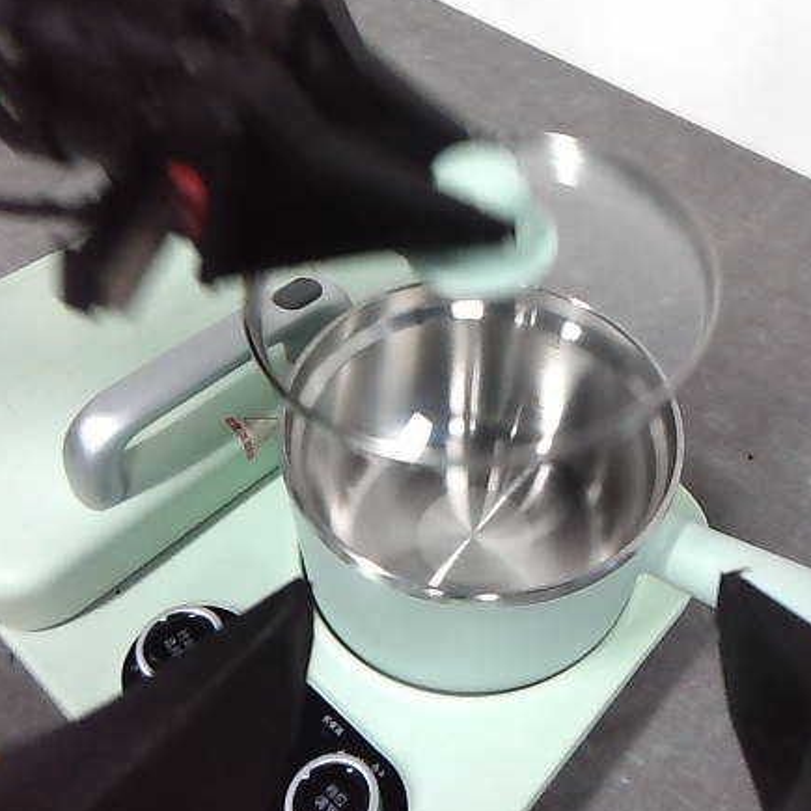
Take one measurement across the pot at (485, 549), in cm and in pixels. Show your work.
True span: about 15.0 cm
Edges: (548, 292), (589, 649)
Apparent span = sqrt((589 - 548)^2 + (649 - 292)^2) = 359 px
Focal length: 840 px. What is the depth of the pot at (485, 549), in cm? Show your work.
Depth = focal length * true span / apparent span = 840 * 15.0 / 359 = 35.1 cm
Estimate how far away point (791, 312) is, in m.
0.596
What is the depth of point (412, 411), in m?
0.372
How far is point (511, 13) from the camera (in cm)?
81.9
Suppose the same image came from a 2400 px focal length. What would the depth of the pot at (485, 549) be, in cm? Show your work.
Depth = focal length * true span / apparent span = 2400 * 15.0 / 359 = 100.3 cm
